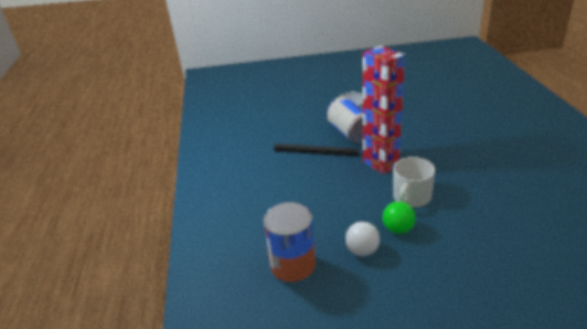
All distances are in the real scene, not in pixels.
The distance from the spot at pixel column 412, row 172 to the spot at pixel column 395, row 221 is 16.8 cm.
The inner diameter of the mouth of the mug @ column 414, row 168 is 7.3 cm.
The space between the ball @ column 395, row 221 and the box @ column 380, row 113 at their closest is 14.2 cm.
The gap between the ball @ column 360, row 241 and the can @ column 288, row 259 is 5.5 cm.
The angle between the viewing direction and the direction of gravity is 56 degrees.
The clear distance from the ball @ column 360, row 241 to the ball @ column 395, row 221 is 2.8 cm.
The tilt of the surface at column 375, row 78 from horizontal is 90 degrees.
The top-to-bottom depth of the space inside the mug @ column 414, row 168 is 5.9 cm.
